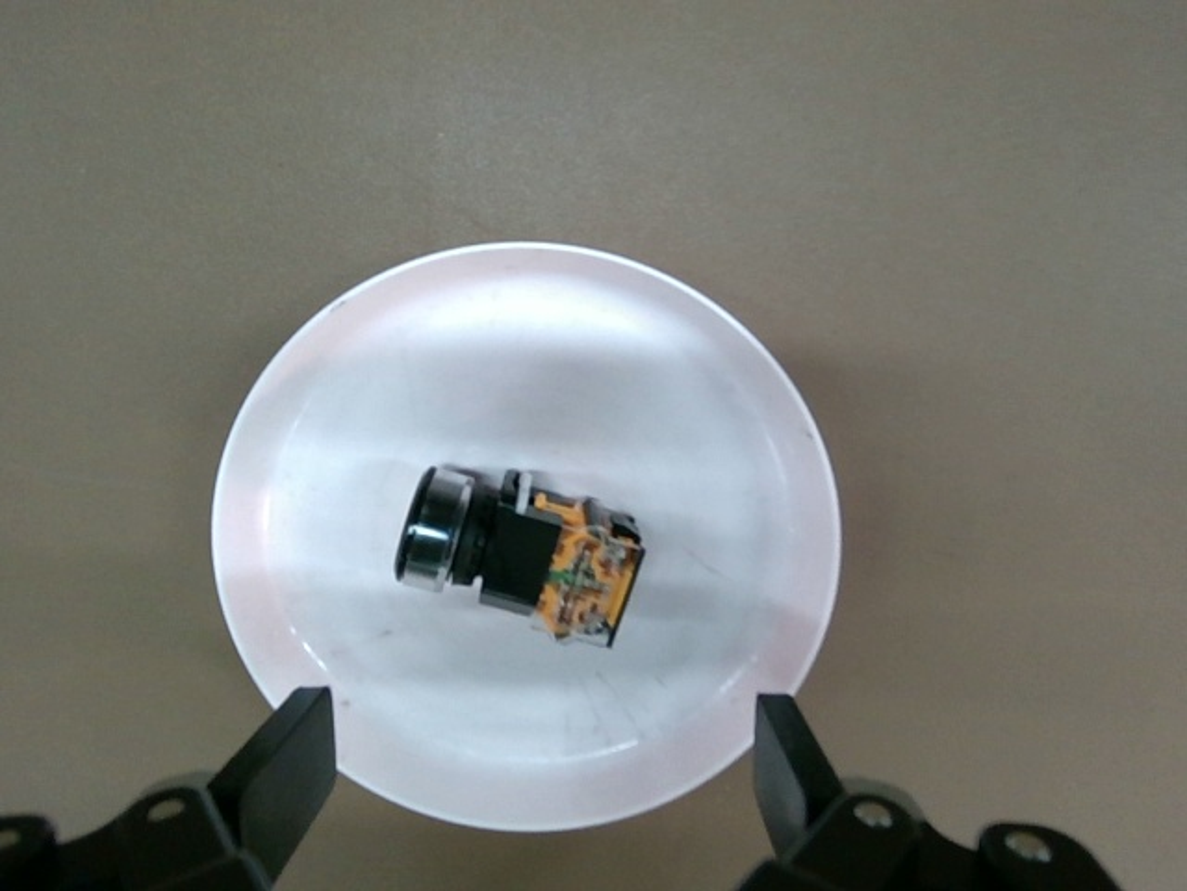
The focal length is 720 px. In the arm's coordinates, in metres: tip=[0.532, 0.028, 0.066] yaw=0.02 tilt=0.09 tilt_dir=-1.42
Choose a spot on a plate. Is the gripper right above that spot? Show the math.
Plate: pixel (279, 466)
Where the gripper would land: (556, 624)
Gap right in the image ≈ -0.083 m
Gap up in the image ≈ 0.044 m
Image right, in the arm's axes = (cos(yaw), sin(yaw)) = (cos(0.02), sin(0.02)) = (1.000, 0.020)
Image up, in the arm's axes = (-sin(yaw), cos(yaw)) = (-0.020, 1.000)
Move = gap right * image right + gap up * image up = -0.083 * (1.000, 0.020) + 0.044 * (-0.020, 1.000) = (-0.084, 0.042) m
Goal = tip + move = (0.532, 0.028) + (-0.084, 0.042) = (0.448, 0.070) m
Length of the move = sqrt((-0.084)^2 + 0.042^2) = 0.094 m
Lined up (within 0.02 m)? 0.094 >= 0.02, so no
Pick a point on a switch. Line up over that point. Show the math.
Switch: pixel (518, 555)
Where the gripper would land: (556, 624)
Gap right in the image ≈ -0.011 m
Gap up in the image ≈ 0.021 m
Image right, in the arm's axes = (cos(yaw), sin(yaw)) = (cos(0.02), sin(0.02)) = (1.000, 0.020)
Image up, in the arm's axes = (-sin(yaw), cos(yaw)) = (-0.020, 1.000)
Move = gap right * image right + gap up * image up = -0.011 * (1.000, 0.020) + 0.021 * (-0.020, 1.000) = (-0.011, 0.021) m
Goal = tip + move = (0.532, 0.028) + (-0.011, 0.021) = (0.521, 0.049) m
Length of the move = sqrt((-0.011)^2 + 0.021^2) = 0.024 m
Already lined up (within 0.02 m)? 0.024 >= 0.02, so no
